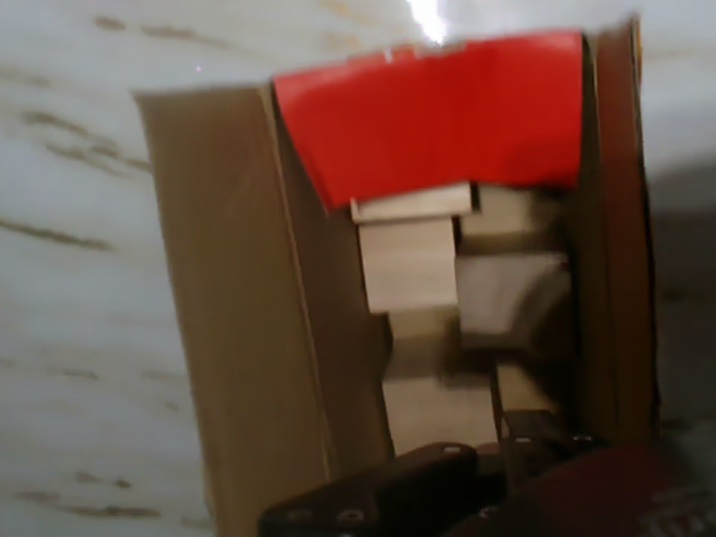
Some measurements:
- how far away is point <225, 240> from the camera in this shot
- That's 24.3 cm.
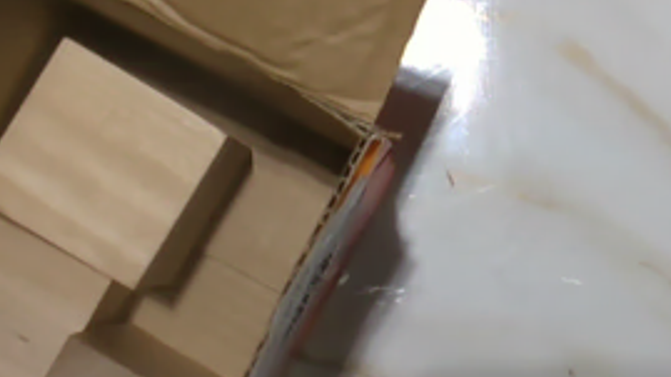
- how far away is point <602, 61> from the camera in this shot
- That's 42.0 cm.
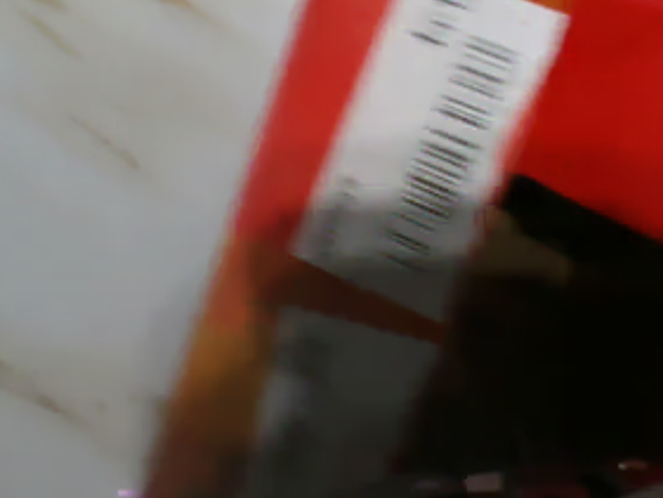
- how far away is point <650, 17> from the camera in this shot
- That's 25.3 cm.
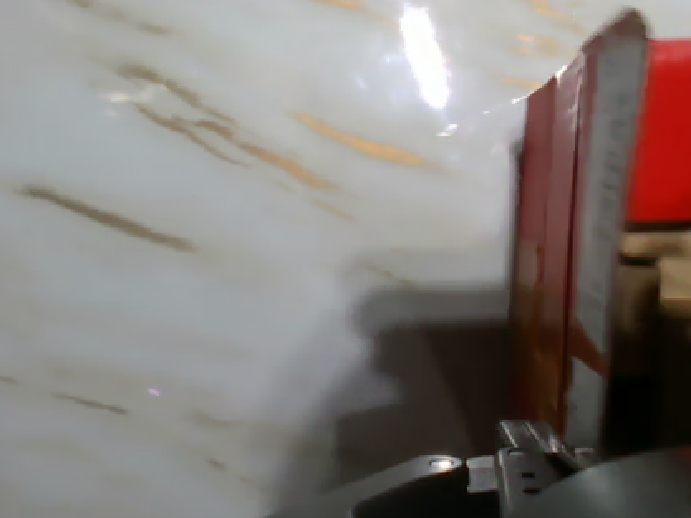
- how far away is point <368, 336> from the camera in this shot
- That's 38.3 cm.
